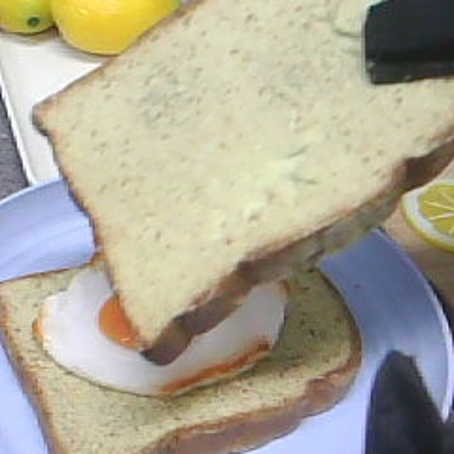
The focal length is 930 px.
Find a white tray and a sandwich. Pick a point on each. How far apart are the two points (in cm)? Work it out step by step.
White tray: at (34, 65), depth ≈ 59.5 cm
Sandwich: at (231, 150), depth ≈ 31.0 cm
Offset in the image plane ≈ 13.8 cm
Depth offset = 59.5 - 31.0 = 28.5 cm
Total distance = √(offset in the image plane² + depth offset²) = √(13.8² + 28.5²) = 31.7 cm
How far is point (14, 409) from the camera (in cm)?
37.7
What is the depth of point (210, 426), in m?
0.35
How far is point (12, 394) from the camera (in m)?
0.38
